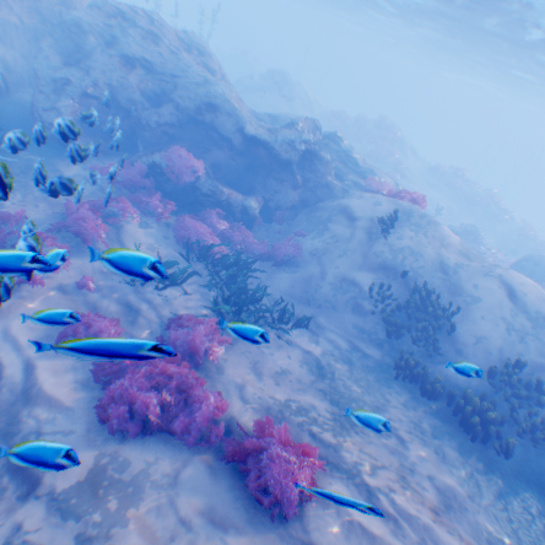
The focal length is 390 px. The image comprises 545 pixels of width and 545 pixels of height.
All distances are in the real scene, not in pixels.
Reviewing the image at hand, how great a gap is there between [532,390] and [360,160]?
11.9 metres

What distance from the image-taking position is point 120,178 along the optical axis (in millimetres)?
13033

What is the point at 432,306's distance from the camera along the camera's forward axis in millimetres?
11283

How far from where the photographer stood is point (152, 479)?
20.0 ft

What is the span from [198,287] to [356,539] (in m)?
7.07

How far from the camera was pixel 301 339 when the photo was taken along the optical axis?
10.7 m

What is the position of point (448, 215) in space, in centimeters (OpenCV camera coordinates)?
(1366, -450, 2935)

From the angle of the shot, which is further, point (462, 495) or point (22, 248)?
point (462, 495)

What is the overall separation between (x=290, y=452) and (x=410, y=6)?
108ft

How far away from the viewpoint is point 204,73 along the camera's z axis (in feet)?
51.3

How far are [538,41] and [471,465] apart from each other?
26141 mm

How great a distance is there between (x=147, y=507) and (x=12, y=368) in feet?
12.0

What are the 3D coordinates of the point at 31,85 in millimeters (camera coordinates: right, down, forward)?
(-9587, -7528, 15481)

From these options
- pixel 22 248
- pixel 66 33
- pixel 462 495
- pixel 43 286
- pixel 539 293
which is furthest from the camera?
pixel 66 33

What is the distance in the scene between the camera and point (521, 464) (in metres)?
8.38

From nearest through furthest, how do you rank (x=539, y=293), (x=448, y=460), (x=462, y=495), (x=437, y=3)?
1. (x=462, y=495)
2. (x=448, y=460)
3. (x=539, y=293)
4. (x=437, y=3)

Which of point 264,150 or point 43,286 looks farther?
point 264,150

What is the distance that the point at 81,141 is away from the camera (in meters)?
13.2

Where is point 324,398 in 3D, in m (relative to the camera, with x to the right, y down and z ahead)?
(1.16, 2.67, 8.81)

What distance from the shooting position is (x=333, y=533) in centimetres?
567

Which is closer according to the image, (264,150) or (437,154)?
(264,150)

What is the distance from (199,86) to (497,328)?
13141 mm

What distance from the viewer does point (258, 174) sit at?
15.0m
